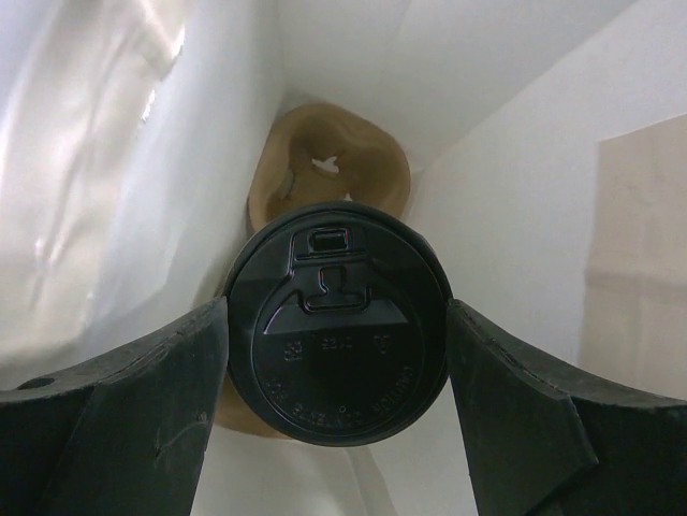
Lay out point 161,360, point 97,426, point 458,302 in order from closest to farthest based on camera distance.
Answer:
point 97,426, point 161,360, point 458,302

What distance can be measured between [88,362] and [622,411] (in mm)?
97

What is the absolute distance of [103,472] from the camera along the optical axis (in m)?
0.073

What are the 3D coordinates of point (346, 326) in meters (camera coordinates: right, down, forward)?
(-0.002, 0.024, 0.145)

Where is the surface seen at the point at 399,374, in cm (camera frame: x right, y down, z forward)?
(1.7, 4.1, 14.5)

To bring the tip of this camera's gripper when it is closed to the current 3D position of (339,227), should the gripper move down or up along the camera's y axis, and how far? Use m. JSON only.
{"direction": "up", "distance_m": 0.028}

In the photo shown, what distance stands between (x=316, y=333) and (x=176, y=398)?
5.3cm

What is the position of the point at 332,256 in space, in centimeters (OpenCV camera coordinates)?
(-0.7, 0.0, 14.4)

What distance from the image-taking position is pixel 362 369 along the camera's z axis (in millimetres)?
145

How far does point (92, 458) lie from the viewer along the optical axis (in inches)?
2.75

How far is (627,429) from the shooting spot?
0.160 ft

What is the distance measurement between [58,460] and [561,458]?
0.076m

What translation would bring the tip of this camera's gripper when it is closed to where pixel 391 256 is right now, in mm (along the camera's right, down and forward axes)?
(19, -18, -6)

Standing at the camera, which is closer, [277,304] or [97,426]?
[97,426]

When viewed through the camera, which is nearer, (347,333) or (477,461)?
(477,461)

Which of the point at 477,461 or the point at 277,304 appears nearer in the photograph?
the point at 477,461

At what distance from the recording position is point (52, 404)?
0.061m

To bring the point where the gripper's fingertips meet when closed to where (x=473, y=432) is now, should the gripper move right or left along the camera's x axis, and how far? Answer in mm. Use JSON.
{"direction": "right", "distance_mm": 37}

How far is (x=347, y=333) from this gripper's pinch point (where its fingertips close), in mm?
10

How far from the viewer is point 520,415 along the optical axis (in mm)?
80

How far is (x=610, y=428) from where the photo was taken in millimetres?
52

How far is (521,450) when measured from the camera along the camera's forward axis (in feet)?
0.260

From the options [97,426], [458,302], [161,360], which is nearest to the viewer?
[97,426]

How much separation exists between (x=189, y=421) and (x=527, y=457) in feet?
0.270

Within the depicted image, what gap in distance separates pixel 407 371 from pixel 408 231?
0.157ft

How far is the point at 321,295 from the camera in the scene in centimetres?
14.5
